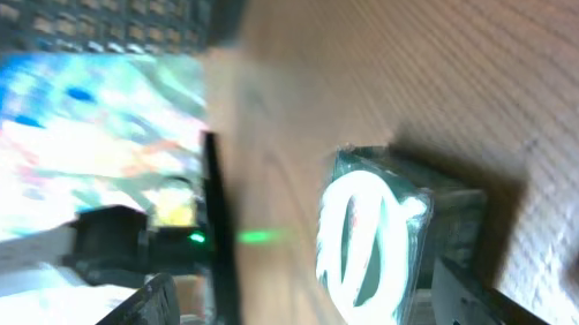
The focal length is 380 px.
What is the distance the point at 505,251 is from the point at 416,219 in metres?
0.03

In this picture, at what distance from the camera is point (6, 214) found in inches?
44.49

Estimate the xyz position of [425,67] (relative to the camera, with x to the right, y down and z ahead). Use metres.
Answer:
(0.053, -0.037, 0.145)

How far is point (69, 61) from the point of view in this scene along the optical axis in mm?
862

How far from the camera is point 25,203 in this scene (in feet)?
3.67

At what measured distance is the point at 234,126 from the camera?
47.2 centimetres

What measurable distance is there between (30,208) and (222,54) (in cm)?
93.0

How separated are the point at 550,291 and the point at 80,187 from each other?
1.25 m

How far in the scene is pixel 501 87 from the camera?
0.11 m

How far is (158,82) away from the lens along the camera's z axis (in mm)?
944

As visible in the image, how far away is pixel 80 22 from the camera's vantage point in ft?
1.32

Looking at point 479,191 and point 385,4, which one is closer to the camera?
point 479,191

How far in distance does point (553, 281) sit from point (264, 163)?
263mm

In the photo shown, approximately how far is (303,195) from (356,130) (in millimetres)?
76

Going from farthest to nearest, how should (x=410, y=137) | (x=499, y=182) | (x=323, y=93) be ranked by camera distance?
(x=323, y=93)
(x=410, y=137)
(x=499, y=182)

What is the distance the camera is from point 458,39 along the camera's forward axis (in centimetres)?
12.9

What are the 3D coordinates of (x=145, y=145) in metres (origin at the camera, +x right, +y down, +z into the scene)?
(-0.408, -0.048, 1.071)

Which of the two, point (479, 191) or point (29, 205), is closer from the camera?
point (479, 191)

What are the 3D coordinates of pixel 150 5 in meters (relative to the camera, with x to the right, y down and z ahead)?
(-0.151, -0.172, 0.407)

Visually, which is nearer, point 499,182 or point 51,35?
point 499,182

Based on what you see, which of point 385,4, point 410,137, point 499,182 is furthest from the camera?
point 385,4

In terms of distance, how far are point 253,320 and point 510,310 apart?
12.65 inches

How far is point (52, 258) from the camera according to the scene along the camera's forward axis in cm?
41.3
